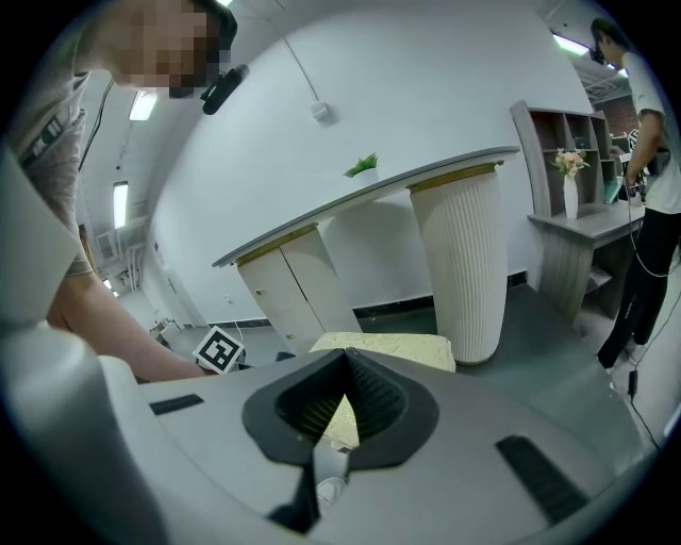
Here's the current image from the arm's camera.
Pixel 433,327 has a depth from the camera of 84.4 centimetres.
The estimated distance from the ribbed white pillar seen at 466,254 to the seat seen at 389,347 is 32.8 centimetres.
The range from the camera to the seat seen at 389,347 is 32.8 centimetres.
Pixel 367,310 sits 112.6 centimetres from the camera.
